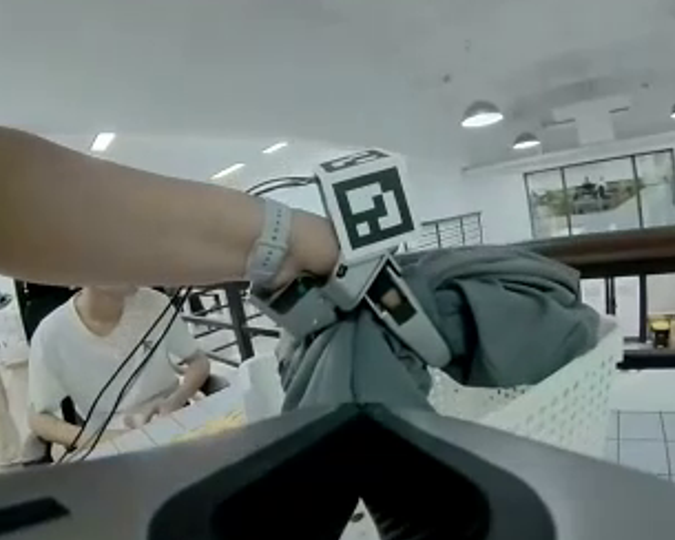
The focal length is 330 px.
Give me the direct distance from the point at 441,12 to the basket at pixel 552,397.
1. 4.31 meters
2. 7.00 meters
1
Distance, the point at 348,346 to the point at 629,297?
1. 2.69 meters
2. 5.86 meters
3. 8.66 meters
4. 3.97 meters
3
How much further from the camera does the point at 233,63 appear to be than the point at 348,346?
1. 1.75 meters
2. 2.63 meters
2
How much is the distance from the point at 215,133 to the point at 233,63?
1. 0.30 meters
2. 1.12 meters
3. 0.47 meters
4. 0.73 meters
4
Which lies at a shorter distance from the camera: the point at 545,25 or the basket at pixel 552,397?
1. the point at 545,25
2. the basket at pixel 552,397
2
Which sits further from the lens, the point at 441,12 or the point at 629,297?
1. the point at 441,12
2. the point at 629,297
2
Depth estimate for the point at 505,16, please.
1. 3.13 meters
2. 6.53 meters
1
